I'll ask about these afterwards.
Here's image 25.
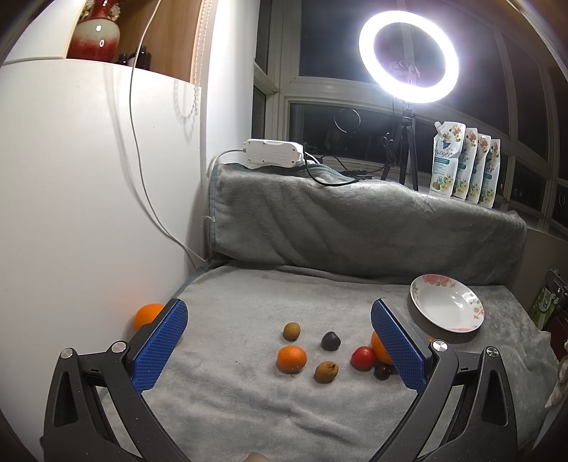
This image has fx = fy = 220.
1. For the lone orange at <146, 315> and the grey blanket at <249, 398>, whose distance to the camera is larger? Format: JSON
{"answer": "lone orange"}
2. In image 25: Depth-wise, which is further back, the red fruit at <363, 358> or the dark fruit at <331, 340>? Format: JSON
{"answer": "dark fruit"}
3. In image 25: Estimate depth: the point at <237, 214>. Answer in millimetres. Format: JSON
{"answer_mm": 438}
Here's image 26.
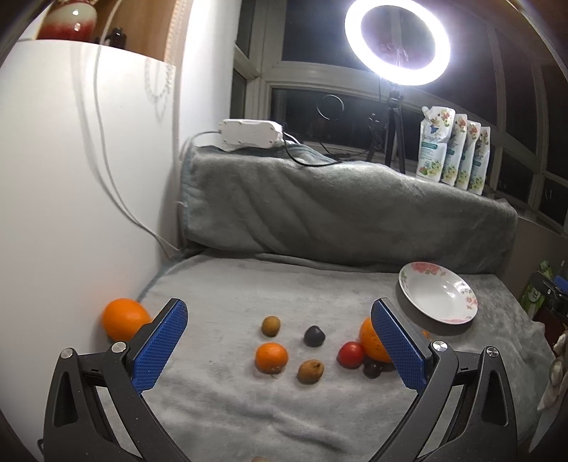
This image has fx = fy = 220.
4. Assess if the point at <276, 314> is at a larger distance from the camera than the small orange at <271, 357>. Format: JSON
{"answer": true}
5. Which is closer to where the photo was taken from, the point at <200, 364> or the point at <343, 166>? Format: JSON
{"answer": "point at <200, 364>"}
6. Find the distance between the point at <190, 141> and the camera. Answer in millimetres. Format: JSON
{"answer_mm": 392}
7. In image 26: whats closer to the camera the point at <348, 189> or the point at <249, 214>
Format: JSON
{"answer": "point at <348, 189>"}
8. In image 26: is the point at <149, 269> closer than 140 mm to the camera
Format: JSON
{"answer": false}
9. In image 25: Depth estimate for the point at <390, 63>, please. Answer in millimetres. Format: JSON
{"answer_mm": 354}
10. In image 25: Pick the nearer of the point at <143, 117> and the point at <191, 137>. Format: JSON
{"answer": "point at <143, 117>"}
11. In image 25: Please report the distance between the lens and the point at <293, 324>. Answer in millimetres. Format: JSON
{"answer_mm": 301}
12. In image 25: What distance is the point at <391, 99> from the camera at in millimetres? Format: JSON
{"answer_mm": 862}
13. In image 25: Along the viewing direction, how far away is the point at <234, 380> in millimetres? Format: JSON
{"answer_mm": 223}
